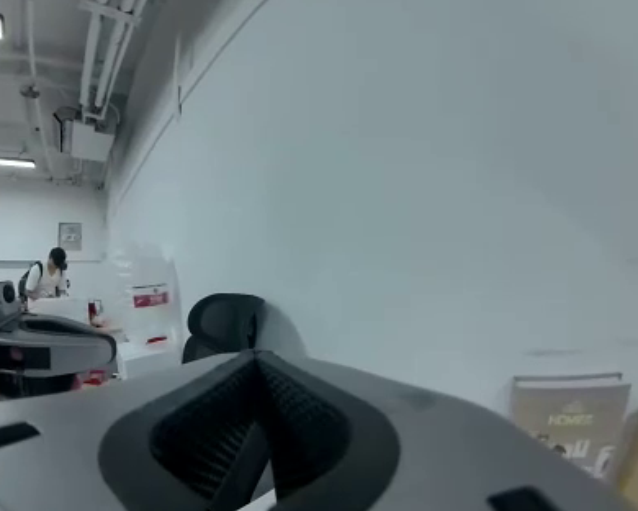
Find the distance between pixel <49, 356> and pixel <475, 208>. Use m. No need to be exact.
Just about 0.54 metres.

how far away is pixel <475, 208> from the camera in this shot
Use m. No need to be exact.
It's 0.37 metres away.

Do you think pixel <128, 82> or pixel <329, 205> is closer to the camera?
Looks like pixel <329, 205>.

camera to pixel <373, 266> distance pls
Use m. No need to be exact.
It's about 0.48 metres away.

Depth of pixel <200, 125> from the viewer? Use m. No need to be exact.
0.93 metres, roughly.

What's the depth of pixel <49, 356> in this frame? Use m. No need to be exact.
Depth: 0.11 metres.

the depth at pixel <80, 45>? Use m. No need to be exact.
Roughly 1.26 metres from the viewpoint.

